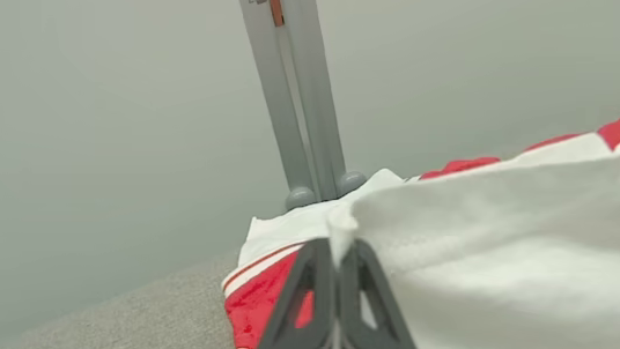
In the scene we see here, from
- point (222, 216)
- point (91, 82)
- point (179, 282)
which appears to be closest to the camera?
point (179, 282)

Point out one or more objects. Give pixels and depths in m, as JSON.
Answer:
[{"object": "grey post", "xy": [305, 27], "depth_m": 0.650}]

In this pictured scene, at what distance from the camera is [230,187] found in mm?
691

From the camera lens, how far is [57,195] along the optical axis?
0.619 m

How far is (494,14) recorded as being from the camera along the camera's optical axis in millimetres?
731

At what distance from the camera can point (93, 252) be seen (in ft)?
2.151

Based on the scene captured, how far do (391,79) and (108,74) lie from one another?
0.329 metres

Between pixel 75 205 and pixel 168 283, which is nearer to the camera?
pixel 168 283

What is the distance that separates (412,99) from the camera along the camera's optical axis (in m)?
0.733

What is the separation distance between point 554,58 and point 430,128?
0.205 meters

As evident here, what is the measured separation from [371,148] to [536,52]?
0.864 feet

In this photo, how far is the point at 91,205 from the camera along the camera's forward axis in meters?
0.635

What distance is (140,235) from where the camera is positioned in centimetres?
66.9

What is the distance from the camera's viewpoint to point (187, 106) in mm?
638

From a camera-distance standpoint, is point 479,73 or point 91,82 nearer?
point 91,82

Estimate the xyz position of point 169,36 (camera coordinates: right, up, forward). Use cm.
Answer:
(-14.6, 14.3, 60.6)

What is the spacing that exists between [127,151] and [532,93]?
546 millimetres

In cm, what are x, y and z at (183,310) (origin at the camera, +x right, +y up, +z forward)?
(-7.6, -8.2, 33.6)
